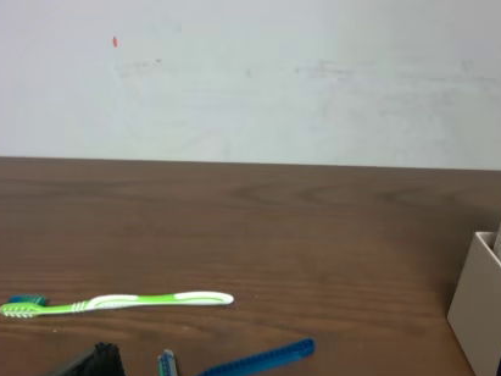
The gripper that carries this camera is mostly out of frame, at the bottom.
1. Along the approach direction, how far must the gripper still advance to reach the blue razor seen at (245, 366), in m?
~0.142 metres
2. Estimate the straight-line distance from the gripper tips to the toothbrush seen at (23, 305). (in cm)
~33.3 centimetres
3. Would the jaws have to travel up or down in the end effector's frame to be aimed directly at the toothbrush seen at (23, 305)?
down
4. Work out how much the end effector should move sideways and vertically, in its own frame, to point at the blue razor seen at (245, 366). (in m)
0.041 metres left and 0.151 metres down
